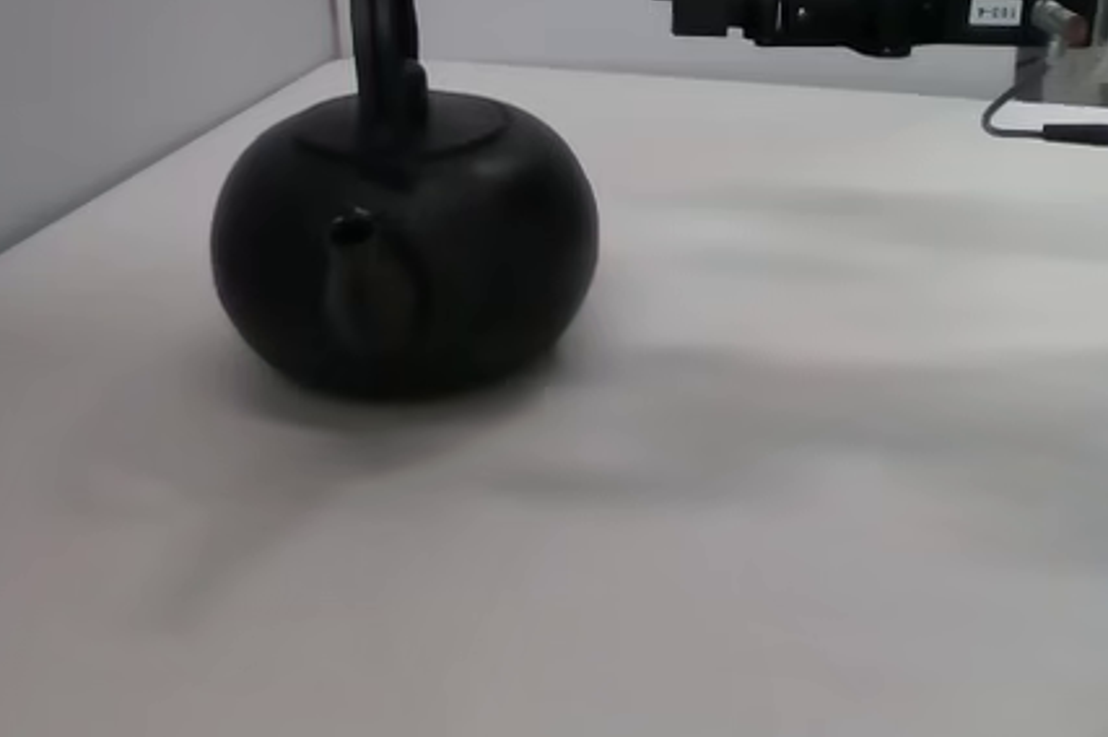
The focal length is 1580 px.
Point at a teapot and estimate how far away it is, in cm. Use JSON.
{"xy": [403, 232], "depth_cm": 50.3}
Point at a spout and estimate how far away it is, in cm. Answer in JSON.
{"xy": [374, 307], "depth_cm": 49.6}
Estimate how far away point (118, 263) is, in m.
0.66
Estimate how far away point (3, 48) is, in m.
0.66
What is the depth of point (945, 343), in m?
0.59
